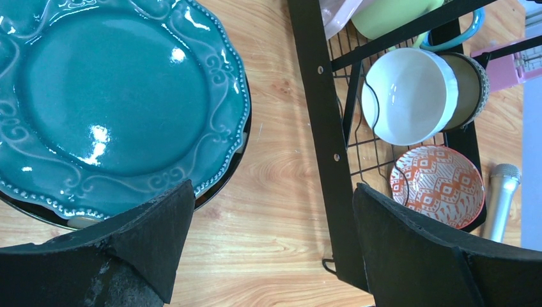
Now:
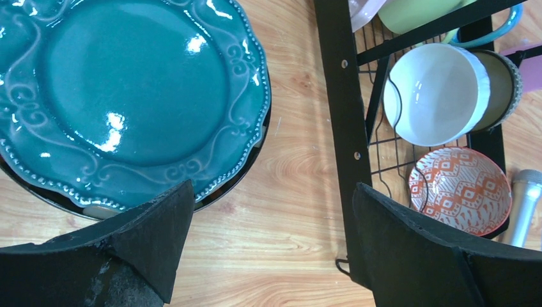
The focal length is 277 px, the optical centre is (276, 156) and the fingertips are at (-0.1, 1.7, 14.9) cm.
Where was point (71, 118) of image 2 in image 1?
[53, 132]
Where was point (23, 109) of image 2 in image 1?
[3, 125]
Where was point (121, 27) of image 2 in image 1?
[100, 41]
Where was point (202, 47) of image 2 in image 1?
[181, 58]
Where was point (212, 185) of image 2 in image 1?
[196, 192]
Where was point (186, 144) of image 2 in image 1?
[169, 152]
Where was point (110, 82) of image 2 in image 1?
[91, 96]
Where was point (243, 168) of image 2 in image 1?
[226, 174]
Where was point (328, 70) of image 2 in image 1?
[306, 76]
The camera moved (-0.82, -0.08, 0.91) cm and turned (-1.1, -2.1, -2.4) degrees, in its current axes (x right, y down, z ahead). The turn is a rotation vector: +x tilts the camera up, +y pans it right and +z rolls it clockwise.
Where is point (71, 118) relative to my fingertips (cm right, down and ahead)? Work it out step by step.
Same point in image 1: (53, 132)
Lens distortion: small
Without the rotation = (53, 132) rotated by (1.1, 2.1, 2.4) degrees = (70, 119)
Parallax in x = 70 - 71 = -1 px, too small to triangulate
Depth ≈ 19.5 cm
Right of the camera ≈ -14.6 cm
Down from the camera ≈ -2.7 cm
Offset = (right, down, depth) - fingertips = (-14.6, -2.7, 19.5) - (-0.1, 1.7, 14.9) = (-14.5, -4.4, 4.6) cm
If I closed now, would that point be between the fingertips? no
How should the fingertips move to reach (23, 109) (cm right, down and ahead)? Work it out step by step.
Same point in image 1: (3, 125)
Lens distortion: small
Without the rotation = (3, 125) rotated by (1.1, 2.1, 2.4) degrees = (23, 110)
Parallax in y = 110 - 109 = 1 px, too small to triangulate
Depth ≈ 17.9 cm
Right of the camera ≈ -16.6 cm
Down from the camera ≈ -3.0 cm
Offset = (right, down, depth) - fingertips = (-16.6, -3.0, 17.9) - (-0.1, 1.7, 14.9) = (-16.5, -4.7, 3.0) cm
If I closed now, would that point be between the fingertips? no
